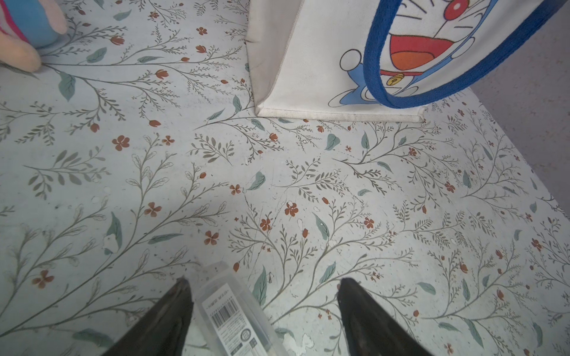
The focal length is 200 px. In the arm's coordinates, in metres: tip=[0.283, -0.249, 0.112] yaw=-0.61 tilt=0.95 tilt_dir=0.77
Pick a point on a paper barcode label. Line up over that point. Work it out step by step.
Paper barcode label: at (228, 309)
Spot straight below the gripper: (243, 285)
Gap right in the picture ≈ -0.011 m
Gap up in the picture ≈ -0.017 m
Picture right, in the arm's axes = (cos(yaw), sin(yaw)) = (cos(-0.61), sin(-0.61)) = (0.820, -0.573)
Picture up, in the arm's axes = (-sin(yaw), cos(yaw)) = (0.573, 0.820)
Move = gap right × picture right + gap up × picture up = -0.011 × (0.820, -0.573) + (-0.017) × (0.573, 0.820) = (-0.019, -0.008) m
Target = tip + move = (0.283, -0.249) + (-0.019, -0.008) = (0.264, -0.257) m
Length of the move = √((-0.019)² + (-0.008)²) = 0.021 m
Already lined up (within 0.02 m)? 0.021 ≥ 0.02, so no
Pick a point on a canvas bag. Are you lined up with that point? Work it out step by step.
Canvas bag: at (347, 60)
Spot straight below the gripper: (243, 285)
Gap right in the picture ≈ 0.089 m
Gap up in the picture ≈ 0.204 m
Picture right, in the arm's axes = (cos(yaw), sin(yaw)) = (cos(-0.61), sin(-0.61)) = (0.820, -0.573)
Picture up, in the arm's axes = (-sin(yaw), cos(yaw)) = (0.573, 0.820)
Move = gap right × picture right + gap up × picture up = 0.089 × (0.820, -0.573) + 0.204 × (0.573, 0.820) = (0.190, 0.116) m
Target = tip + move = (0.283, -0.249) + (0.190, 0.116) = (0.473, -0.133) m
Length of the move = √(0.190² + 0.116²) = 0.223 m
Lined up (within 0.02 m)? 0.223 ≥ 0.02, so no
